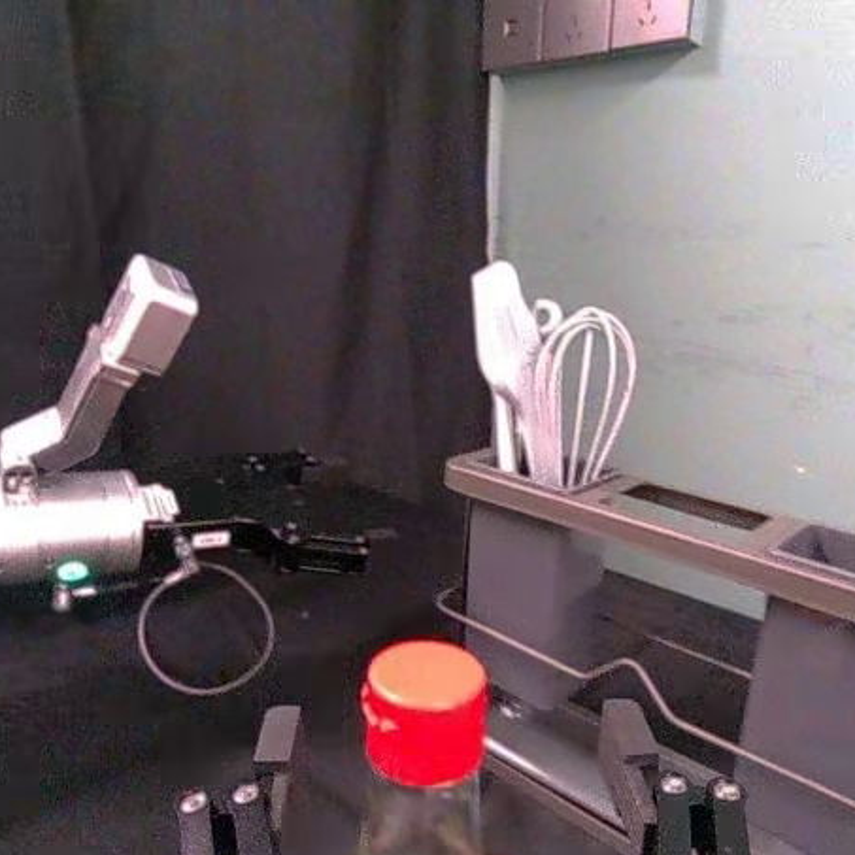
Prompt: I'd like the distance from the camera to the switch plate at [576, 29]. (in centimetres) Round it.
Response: 83 centimetres

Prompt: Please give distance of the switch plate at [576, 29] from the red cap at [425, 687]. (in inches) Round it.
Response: 34 inches

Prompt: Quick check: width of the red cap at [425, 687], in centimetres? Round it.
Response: 3 centimetres

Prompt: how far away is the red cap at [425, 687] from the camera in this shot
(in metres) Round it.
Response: 0.17 metres

